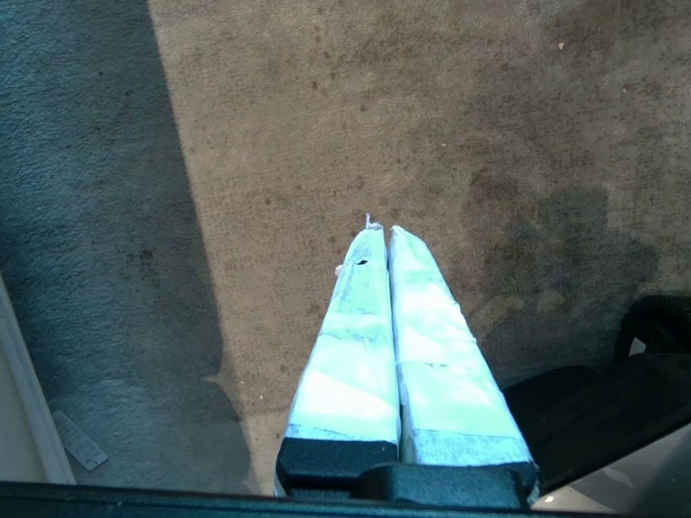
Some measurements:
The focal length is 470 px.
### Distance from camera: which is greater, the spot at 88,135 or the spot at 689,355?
spot at 88,135

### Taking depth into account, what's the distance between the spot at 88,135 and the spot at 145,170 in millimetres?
68

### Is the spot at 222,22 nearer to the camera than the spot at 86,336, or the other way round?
spot at 222,22

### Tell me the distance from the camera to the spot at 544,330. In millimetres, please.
542

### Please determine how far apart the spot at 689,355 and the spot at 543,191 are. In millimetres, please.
202

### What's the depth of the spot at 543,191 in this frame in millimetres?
499

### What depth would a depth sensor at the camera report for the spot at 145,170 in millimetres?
504

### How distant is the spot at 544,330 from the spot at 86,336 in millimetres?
545

